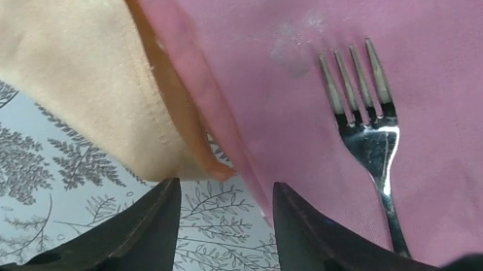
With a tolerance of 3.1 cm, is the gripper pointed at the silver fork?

no

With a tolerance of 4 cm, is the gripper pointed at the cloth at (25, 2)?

no

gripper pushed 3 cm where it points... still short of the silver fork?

no

